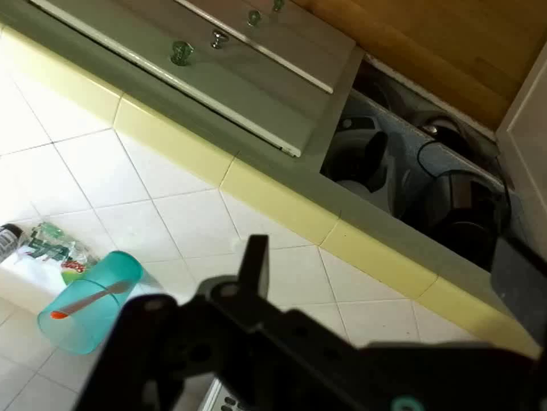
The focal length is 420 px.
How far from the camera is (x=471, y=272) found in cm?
59.5

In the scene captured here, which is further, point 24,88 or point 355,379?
point 24,88

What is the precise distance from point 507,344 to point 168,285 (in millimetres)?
523

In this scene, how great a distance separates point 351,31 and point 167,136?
3.198ft

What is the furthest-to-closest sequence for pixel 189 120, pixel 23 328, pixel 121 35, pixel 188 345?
pixel 23 328
pixel 121 35
pixel 189 120
pixel 188 345

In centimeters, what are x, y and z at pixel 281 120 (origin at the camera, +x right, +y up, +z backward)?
(1.3, 13.6, -67.4)

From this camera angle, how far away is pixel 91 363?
2.735 ft

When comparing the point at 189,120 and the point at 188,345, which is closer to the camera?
the point at 188,345

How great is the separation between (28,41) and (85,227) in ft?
0.913

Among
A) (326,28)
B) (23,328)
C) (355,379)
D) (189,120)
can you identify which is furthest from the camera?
(326,28)

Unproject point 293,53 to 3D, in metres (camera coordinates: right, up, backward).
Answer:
(0.044, 0.334, -0.920)

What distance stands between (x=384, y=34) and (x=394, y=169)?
49.5 cm

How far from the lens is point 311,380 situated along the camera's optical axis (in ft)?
0.261

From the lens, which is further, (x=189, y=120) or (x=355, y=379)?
(x=189, y=120)

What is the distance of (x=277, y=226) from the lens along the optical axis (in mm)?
578

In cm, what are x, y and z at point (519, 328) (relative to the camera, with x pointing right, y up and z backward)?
(34.0, -17.0, -55.7)

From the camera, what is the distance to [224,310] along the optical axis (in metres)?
0.110

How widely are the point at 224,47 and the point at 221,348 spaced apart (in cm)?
73.9

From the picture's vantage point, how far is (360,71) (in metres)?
1.305

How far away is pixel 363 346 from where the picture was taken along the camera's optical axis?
0.663m

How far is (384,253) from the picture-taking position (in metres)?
0.559

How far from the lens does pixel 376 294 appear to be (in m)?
0.598

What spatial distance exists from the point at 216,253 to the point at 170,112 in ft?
0.701
